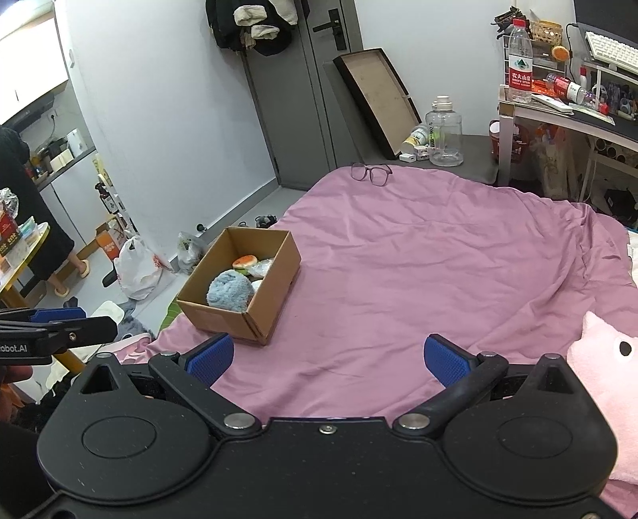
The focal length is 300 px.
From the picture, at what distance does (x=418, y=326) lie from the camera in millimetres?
432

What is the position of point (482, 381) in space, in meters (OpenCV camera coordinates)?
(0.043, 0.033, 0.071)

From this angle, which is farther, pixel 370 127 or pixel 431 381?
pixel 370 127

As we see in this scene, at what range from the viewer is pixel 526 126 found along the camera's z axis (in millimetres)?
815

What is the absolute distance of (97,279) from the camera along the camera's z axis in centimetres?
161.3

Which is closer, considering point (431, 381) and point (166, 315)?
point (431, 381)

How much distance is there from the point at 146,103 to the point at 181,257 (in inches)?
31.69

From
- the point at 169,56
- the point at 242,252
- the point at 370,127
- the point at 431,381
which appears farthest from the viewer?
the point at 169,56

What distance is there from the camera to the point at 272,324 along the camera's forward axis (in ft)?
1.694

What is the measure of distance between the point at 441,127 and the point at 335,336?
0.721 metres

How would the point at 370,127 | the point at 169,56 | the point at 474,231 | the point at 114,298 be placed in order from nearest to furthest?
the point at 474,231 → the point at 370,127 → the point at 169,56 → the point at 114,298

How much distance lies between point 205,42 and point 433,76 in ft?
3.900

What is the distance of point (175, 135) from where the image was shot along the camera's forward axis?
1.280 m

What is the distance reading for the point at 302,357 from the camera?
450mm

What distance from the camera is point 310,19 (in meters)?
1.059

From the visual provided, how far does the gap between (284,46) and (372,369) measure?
4.903 ft

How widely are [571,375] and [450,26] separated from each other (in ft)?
4.086

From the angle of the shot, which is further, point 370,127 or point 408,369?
point 370,127

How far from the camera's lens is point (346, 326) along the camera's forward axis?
47.5 cm

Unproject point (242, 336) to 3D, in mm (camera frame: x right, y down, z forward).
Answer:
(-140, 122, 472)

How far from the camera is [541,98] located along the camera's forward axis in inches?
20.73

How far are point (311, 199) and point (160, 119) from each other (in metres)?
1.022

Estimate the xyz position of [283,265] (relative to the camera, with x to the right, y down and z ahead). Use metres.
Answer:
(-0.077, 0.004, 0.526)
